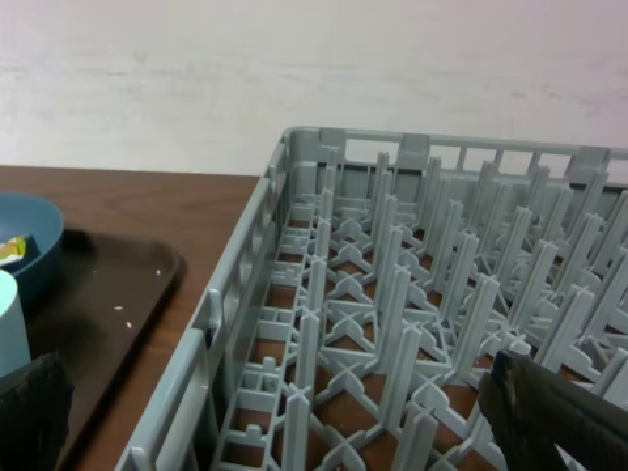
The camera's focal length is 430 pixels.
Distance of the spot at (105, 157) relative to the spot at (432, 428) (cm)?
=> 58.5 centimetres.
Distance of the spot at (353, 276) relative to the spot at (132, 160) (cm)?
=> 40.5 centimetres.
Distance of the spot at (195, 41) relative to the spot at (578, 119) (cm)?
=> 51.0 centimetres.
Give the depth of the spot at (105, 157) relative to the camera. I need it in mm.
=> 601 millimetres.
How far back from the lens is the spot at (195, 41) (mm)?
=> 526 millimetres.
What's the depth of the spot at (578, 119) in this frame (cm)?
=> 59.0 centimetres.
